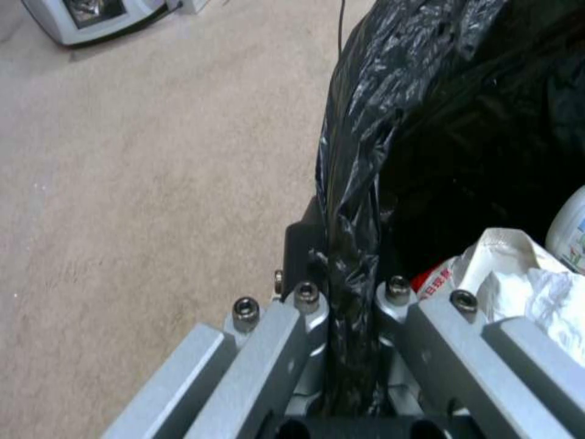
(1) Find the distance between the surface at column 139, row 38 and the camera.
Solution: 965 millimeters
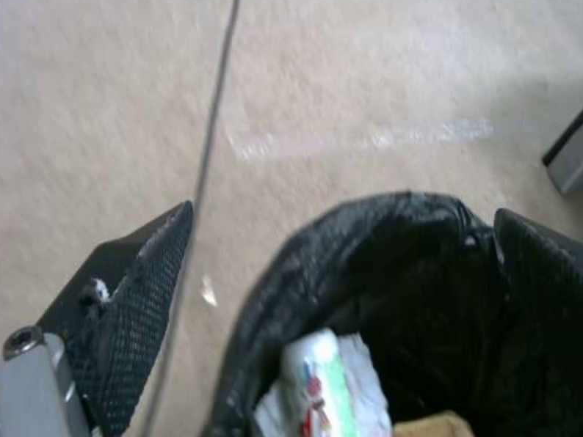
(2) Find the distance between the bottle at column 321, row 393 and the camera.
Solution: 261 millimeters
